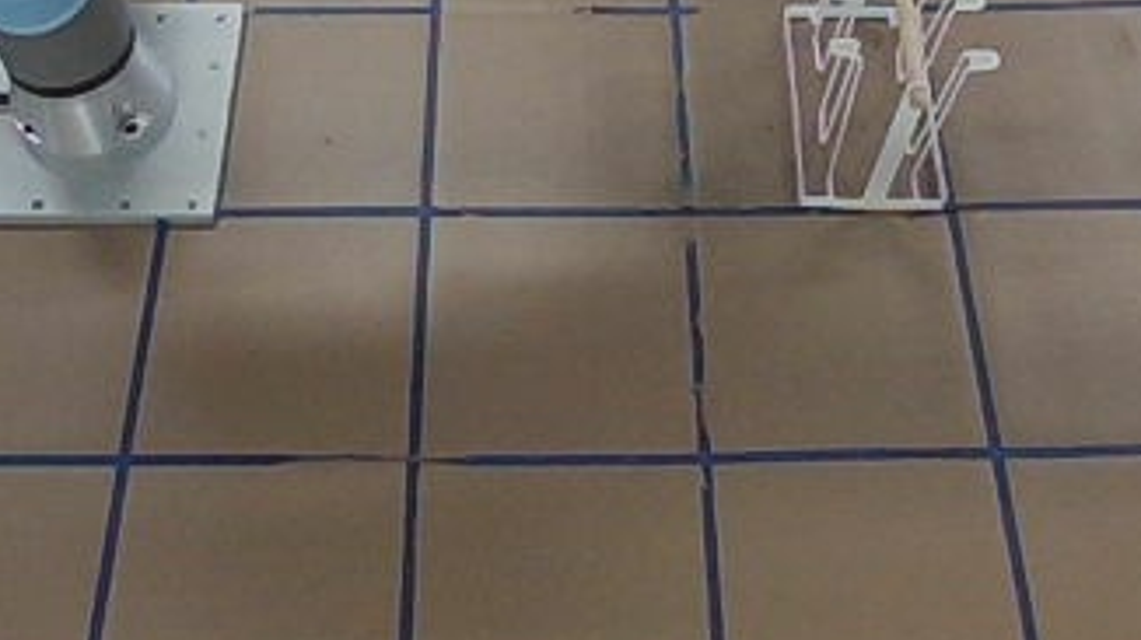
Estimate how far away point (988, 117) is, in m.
1.226
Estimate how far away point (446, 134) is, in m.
1.227
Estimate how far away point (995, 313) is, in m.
1.127
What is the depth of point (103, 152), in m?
1.183
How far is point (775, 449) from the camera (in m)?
1.064
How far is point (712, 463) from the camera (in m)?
1.059
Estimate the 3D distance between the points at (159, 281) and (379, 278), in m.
0.197
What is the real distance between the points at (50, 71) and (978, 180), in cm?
83.2
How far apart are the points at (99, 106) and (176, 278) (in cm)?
16.8
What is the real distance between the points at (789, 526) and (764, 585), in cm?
5.4
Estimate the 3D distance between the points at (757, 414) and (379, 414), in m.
0.319
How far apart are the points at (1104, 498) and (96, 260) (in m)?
0.887
